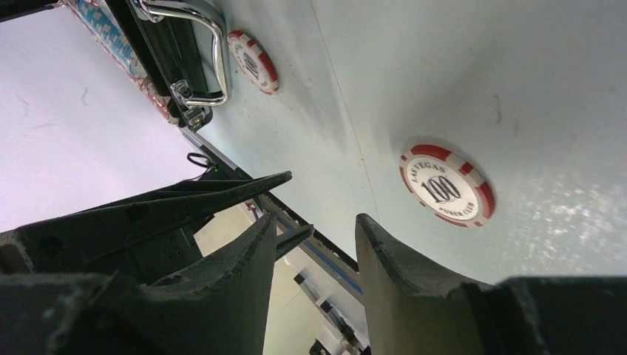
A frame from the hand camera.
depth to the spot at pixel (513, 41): 7.0 centimeters
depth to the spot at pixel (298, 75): 15.5 centimeters
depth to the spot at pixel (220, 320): 6.7 centimeters
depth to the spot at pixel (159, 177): 84.4 centimeters
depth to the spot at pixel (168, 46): 20.8 centimeters
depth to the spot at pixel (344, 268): 37.5 centimeters
